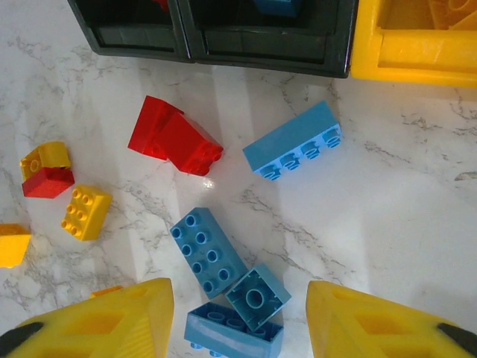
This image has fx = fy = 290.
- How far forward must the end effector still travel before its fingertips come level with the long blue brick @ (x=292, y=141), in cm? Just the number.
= 11.6
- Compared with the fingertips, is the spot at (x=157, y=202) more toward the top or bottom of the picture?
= top
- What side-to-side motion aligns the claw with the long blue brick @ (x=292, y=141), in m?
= right: 0.034
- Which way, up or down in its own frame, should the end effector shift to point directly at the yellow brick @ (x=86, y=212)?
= down
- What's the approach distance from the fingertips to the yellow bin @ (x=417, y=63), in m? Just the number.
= 0.106
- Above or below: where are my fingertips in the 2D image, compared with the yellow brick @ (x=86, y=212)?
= below
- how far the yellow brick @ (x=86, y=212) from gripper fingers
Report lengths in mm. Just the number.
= 235
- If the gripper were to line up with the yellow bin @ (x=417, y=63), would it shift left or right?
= right
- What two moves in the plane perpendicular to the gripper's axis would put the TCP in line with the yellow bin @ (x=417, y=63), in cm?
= right: 9.8 and up: 6.4
